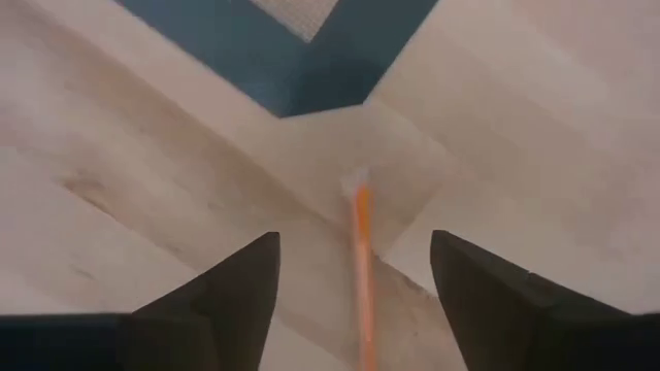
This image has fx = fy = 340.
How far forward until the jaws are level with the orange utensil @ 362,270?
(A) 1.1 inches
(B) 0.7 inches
B
